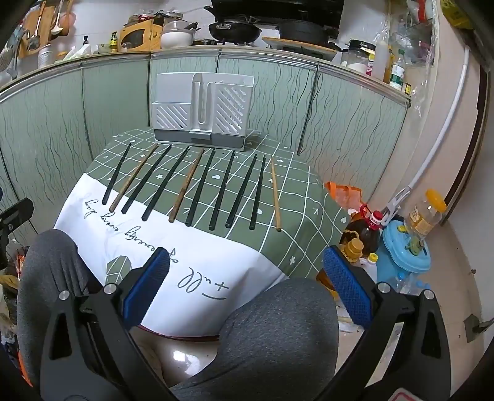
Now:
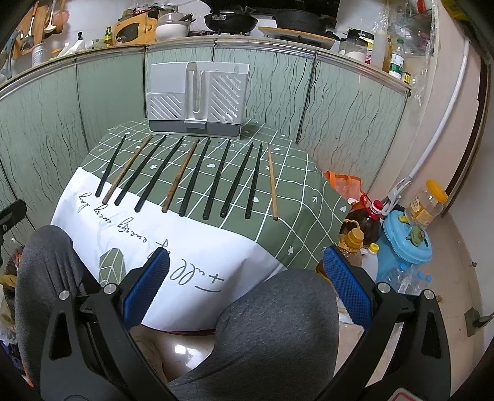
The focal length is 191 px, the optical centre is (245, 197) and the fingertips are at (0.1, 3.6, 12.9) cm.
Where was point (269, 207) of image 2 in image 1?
[272, 219]
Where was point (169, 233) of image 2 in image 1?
[176, 243]
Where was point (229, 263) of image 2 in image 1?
[234, 272]
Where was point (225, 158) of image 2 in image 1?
[229, 169]
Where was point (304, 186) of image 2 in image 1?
[306, 198]
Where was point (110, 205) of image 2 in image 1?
[116, 213]
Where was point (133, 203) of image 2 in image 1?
[140, 211]
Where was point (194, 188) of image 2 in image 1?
[200, 199]
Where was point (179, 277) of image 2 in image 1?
[186, 285]
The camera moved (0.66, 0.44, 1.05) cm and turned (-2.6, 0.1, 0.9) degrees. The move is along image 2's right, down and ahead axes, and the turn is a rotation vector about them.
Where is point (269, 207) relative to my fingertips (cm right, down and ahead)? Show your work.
Match in image 1: (272, 219)
Lens distortion: small
Without the rotation = (272, 219) rotated by (2.6, -0.1, -0.9) degrees = (272, 210)
Shift in x = 272 − 269 = 3 px, too small to triangulate
Depth ≈ 27.8 cm
Right of the camera = (x − centre x) × depth / focal length = (269 − 245) × 27.8 / 191 = 3.5 cm
Down from the camera = (y − centre y) × depth / focal length = (207 − 197) × 27.8 / 191 = 1.5 cm
Offset = (right, down, depth) − fingertips = (3.5, 1.5, 27.8) − (0.1, 3.6, 12.9) = (3.4, -2.1, 14.9) cm
Would closing now pinch that exact spot? no
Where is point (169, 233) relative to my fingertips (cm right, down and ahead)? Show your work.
Match in image 1: (176, 243)
Lens distortion: small
Without the rotation = (176, 243) rotated by (2.6, -0.1, -0.9) degrees = (177, 235)
Shift in x = 177 − 169 = 8 px, too small to triangulate
Depth ≈ 21.7 cm
Right of the camera ≈ -9.2 cm
Down from the camera ≈ 4.5 cm
Offset = (right, down, depth) − fingertips = (-9.2, 4.5, 21.7) − (0.1, 3.6, 12.9) = (-9.3, 0.9, 8.8) cm
Would closing now pinch that exact spot? no
